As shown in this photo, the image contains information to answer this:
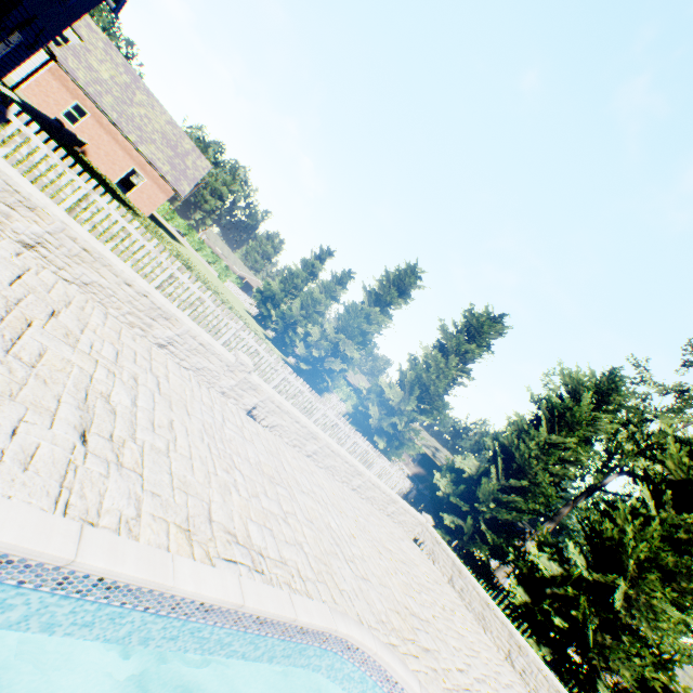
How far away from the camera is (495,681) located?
806cm

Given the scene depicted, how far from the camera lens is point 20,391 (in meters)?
3.16

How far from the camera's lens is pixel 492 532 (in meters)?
16.9

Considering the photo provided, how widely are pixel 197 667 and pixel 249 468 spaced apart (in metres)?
2.80

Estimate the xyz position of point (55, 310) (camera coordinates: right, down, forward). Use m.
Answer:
(-4.04, -0.50, 4.81)

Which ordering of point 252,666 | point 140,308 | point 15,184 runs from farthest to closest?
point 140,308
point 15,184
point 252,666

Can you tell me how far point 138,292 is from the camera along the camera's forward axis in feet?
20.8

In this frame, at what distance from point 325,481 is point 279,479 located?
3.03 metres

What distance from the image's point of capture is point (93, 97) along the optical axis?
2523 centimetres

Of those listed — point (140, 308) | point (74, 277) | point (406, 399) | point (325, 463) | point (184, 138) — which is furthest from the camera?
point (184, 138)

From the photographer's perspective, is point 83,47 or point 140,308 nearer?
point 140,308

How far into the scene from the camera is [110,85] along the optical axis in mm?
26922

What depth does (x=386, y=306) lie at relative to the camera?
93.0ft

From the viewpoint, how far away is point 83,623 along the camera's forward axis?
266 centimetres

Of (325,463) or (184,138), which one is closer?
(325,463)

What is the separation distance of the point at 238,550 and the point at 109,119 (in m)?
33.5

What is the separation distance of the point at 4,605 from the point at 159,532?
3.46 ft

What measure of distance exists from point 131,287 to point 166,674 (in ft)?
18.2

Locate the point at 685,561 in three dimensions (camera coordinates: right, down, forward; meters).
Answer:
(10.33, 6.54, 10.55)

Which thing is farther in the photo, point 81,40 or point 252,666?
point 81,40

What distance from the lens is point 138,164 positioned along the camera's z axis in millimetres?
27953

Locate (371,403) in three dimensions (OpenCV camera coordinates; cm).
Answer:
(141, 316, 1927)

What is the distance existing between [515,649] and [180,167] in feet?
124
